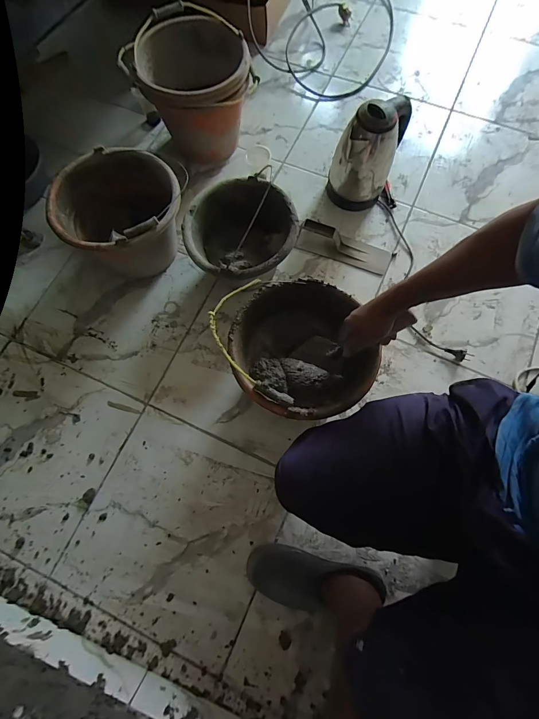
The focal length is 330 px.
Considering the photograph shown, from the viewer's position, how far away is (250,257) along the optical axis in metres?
0.80

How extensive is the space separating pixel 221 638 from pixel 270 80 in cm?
157.6

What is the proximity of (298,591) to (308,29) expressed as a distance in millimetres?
1754

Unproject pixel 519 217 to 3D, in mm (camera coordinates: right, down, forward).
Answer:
(289, -164, 375)

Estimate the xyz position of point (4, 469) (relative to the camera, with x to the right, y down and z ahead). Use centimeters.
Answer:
(-61.2, 25.5, 75.1)

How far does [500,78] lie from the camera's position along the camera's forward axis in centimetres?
107.9

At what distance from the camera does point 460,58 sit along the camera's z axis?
3.629 feet

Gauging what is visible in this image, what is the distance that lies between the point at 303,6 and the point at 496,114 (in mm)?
796

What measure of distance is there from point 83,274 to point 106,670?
0.89m

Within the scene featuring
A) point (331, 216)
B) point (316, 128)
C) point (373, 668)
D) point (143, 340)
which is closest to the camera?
point (373, 668)

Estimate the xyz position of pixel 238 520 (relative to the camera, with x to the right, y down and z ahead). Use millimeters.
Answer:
(-67, 349, 706)

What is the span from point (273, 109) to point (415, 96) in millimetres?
474

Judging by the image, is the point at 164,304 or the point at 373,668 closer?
the point at 373,668

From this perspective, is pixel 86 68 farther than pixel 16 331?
Yes

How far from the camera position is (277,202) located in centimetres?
77.2

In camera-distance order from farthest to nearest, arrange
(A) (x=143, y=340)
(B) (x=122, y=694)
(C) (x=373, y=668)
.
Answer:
(A) (x=143, y=340)
(B) (x=122, y=694)
(C) (x=373, y=668)

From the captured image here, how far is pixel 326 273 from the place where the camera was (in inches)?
34.60

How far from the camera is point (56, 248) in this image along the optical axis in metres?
0.95

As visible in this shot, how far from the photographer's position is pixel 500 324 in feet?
2.70

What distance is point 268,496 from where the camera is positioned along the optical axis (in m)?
0.72

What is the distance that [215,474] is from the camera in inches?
28.88

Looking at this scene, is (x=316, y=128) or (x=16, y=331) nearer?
(x=16, y=331)

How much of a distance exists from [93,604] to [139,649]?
0.427 ft
